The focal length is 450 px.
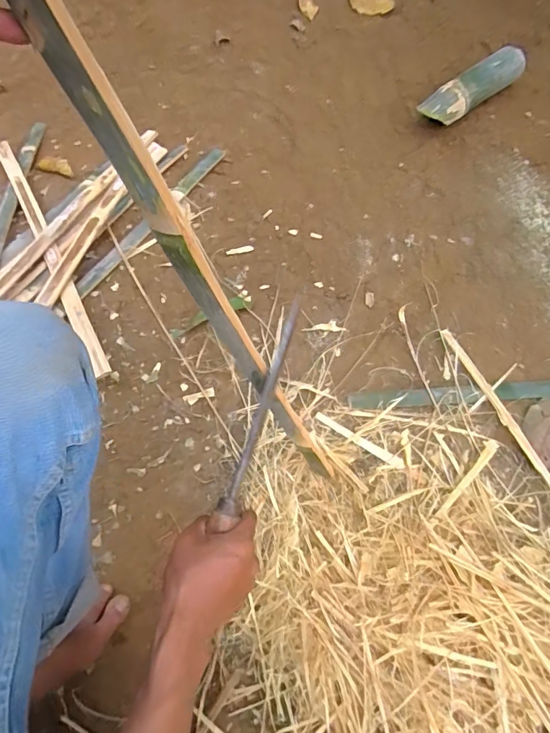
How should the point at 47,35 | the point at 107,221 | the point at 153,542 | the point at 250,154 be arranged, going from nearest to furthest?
1. the point at 47,35
2. the point at 153,542
3. the point at 107,221
4. the point at 250,154

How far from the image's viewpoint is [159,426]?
72.8 centimetres

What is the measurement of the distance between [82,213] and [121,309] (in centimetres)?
23.0

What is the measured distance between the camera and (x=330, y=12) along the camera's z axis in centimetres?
123.7

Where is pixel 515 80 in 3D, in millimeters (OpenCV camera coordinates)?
(557, -663, 1043)

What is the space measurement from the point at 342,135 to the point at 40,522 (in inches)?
39.54

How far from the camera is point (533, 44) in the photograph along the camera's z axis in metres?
1.126

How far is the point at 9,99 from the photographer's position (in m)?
1.138

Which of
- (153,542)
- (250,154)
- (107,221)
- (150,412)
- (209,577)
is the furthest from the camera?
(250,154)

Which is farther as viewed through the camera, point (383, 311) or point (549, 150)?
point (549, 150)

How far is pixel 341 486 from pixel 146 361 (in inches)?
15.18

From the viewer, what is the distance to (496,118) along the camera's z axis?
102.7cm

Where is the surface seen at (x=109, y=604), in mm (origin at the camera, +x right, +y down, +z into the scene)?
(-223, 321, 605)

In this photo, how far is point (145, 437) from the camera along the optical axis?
723mm

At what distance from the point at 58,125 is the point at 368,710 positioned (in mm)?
1304

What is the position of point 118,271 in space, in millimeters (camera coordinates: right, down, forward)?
(-300, -182, 865)

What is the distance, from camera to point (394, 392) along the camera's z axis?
0.717 meters

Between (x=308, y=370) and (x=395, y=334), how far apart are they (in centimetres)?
16.9

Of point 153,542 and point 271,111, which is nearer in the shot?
point 153,542

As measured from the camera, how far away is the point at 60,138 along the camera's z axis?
3.530 feet

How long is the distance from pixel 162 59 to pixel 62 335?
116.2 cm

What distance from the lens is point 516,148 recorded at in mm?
984

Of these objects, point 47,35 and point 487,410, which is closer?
point 47,35
